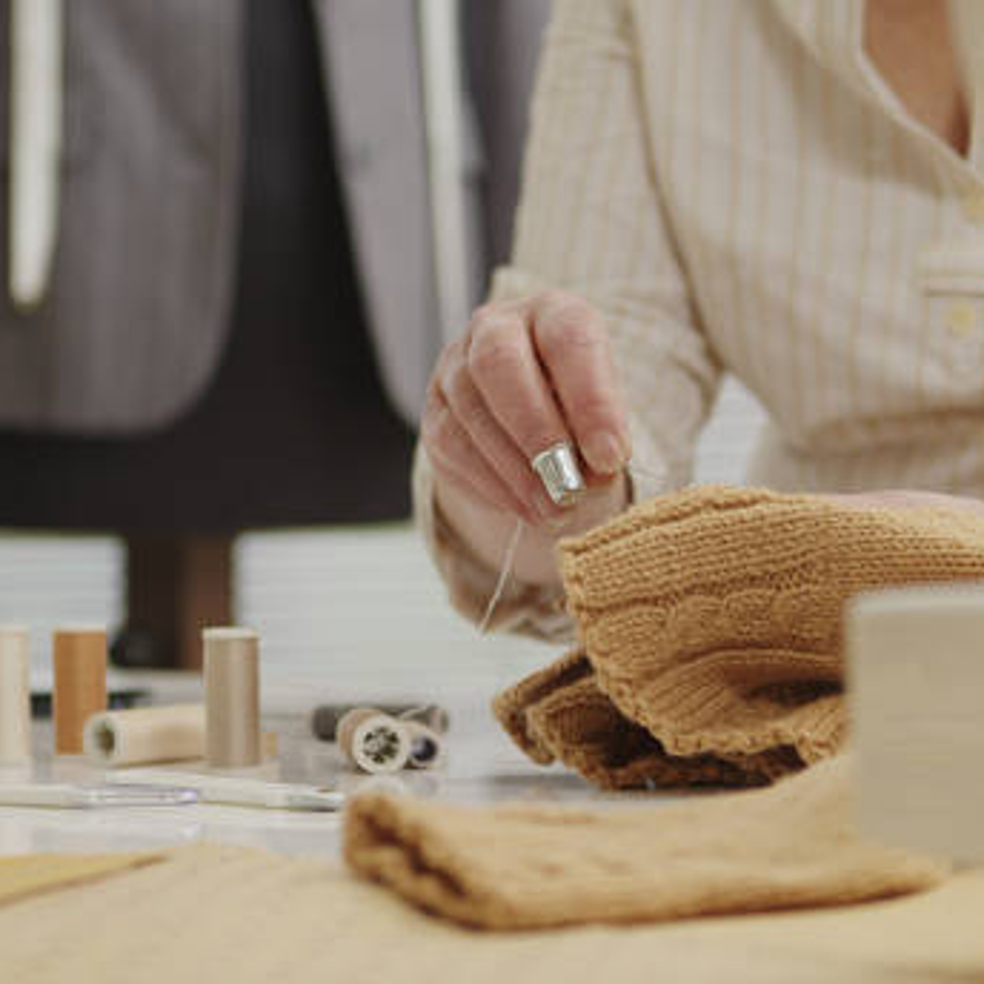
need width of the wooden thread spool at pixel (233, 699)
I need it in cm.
1.8 cm
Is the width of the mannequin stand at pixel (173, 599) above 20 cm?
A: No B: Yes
A
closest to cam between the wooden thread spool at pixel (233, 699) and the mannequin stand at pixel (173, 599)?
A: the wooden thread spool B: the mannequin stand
A
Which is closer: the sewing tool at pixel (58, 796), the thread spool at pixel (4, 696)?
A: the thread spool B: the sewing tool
B
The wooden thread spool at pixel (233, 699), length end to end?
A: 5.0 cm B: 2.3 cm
A
